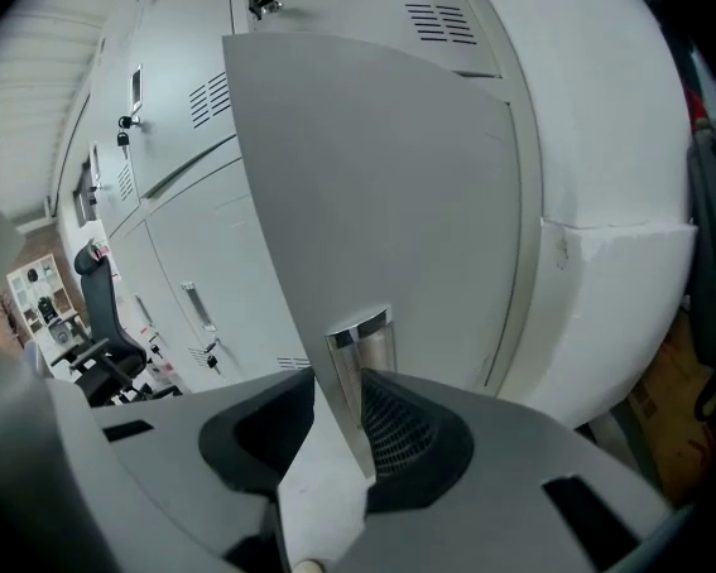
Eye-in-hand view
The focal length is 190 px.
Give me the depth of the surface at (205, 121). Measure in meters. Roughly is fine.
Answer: 0.15 m.
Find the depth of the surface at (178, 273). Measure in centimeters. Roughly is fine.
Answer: 27 cm.
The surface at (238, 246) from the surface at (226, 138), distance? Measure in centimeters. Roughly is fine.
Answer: 14 cm.
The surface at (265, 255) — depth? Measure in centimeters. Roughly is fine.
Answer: 23 cm.
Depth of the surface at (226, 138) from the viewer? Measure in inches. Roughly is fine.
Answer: 6 in.
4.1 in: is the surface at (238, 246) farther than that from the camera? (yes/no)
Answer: Yes.
